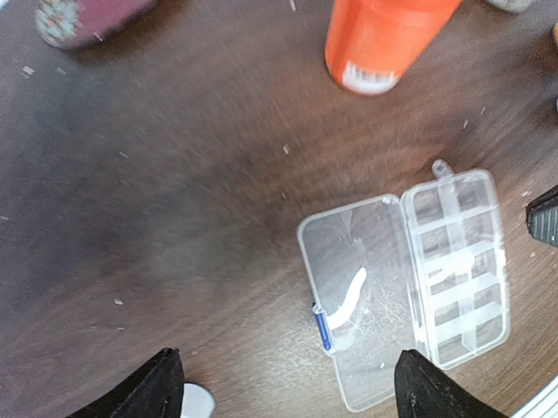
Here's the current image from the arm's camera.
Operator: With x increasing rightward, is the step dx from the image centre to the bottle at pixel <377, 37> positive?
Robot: yes
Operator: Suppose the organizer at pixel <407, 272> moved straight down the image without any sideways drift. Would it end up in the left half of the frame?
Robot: no
